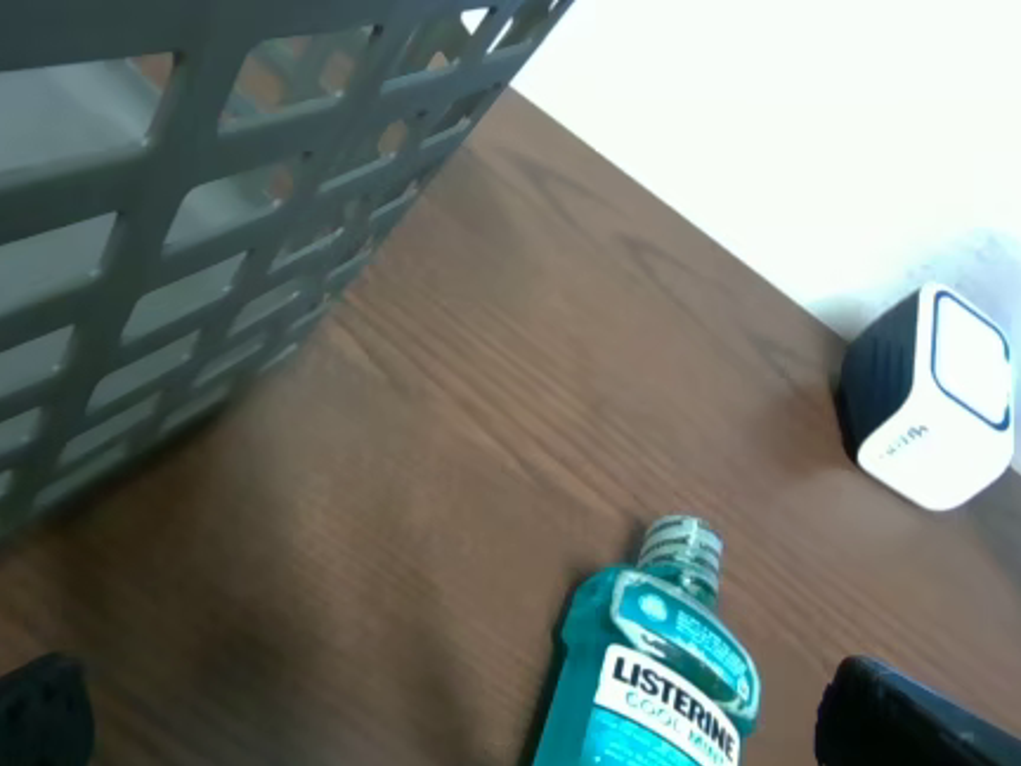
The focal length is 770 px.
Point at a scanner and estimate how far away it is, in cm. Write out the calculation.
Location: (930, 396)
Edges: (862, 330), (1003, 471)
Span in the image = √((1003 - 862)² + (471 - 330)²) = 199 px
Real span ≈ 12.3 cm
Distance = focal length · real span / span in the image = 770 · 12.3 / 199 = 47.6 cm
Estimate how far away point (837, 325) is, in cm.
59.5
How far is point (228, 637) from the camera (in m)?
0.219
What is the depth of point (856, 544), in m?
0.431
